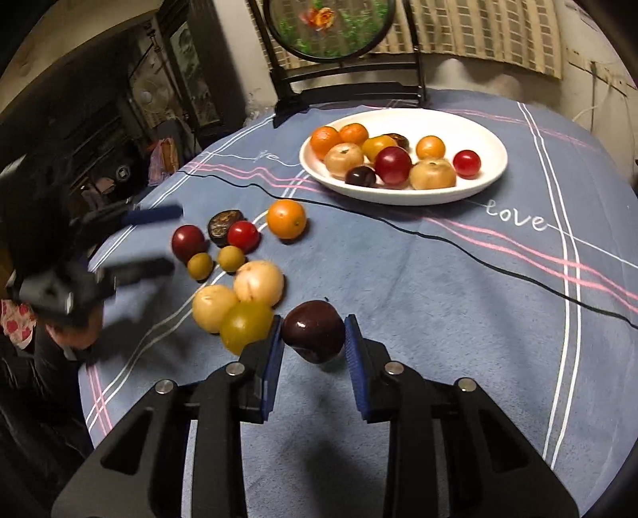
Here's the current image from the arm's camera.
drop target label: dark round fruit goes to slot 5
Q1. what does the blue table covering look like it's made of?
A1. fabric

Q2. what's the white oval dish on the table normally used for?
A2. serving or holding food

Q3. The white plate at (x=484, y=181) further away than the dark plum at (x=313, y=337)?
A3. Yes

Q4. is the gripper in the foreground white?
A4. No, the gripper is black.

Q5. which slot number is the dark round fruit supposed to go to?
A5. slot 5

